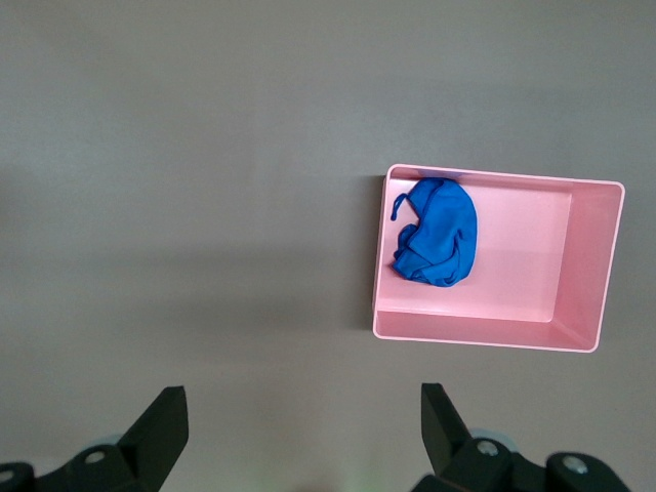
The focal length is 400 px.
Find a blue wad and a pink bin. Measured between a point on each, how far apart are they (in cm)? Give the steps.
Blue wad: at (435, 234), depth ≈ 60.6 cm
Pink bin: at (589, 267), depth ≈ 58.3 cm
Offset in the image plane ≈ 23.0 cm
Depth offset = 60.6 − 58.3 = 2.3 cm
Total distance = √(offset in the image plane² + depth offset²) = √(23.0² + 2.3²) = 23.1 cm
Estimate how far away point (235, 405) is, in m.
0.689
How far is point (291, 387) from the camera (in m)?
0.683
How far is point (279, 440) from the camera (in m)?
0.698
